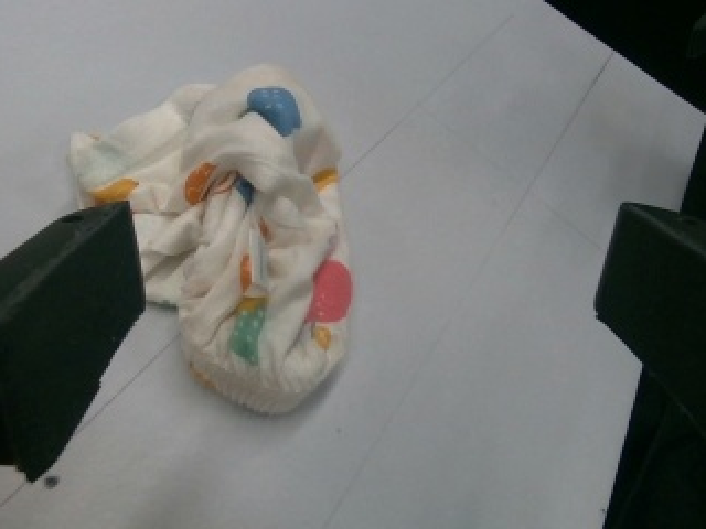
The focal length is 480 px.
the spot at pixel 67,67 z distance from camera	24.0 centimeters
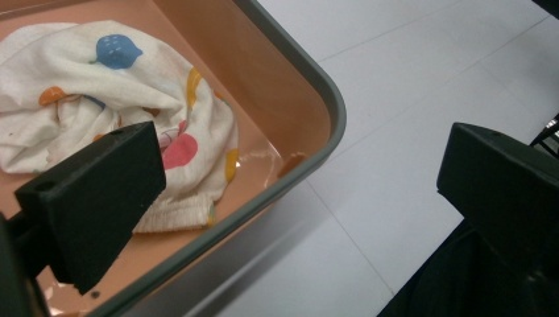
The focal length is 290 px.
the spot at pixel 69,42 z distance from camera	18.3 centimeters
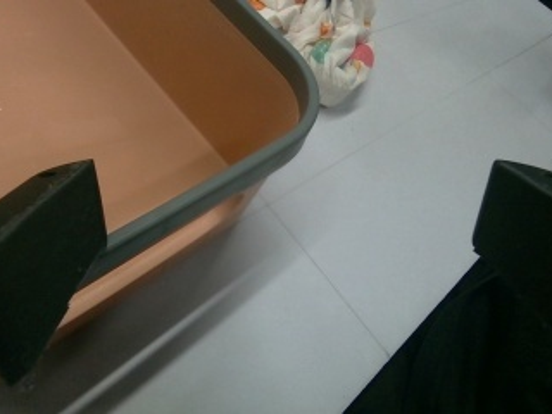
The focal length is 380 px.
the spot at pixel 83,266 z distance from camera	7.6 centimeters
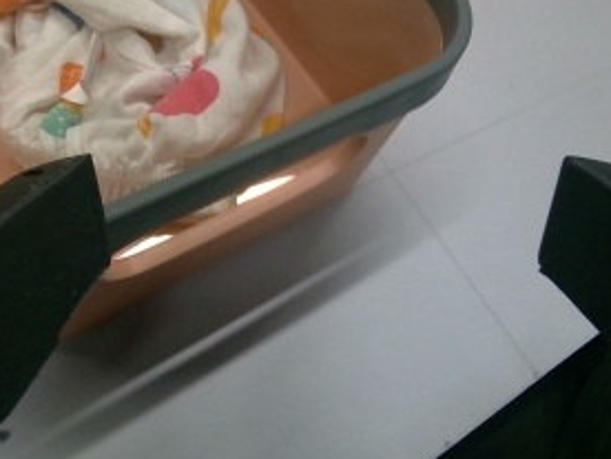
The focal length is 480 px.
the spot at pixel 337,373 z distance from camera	18.4 centimeters
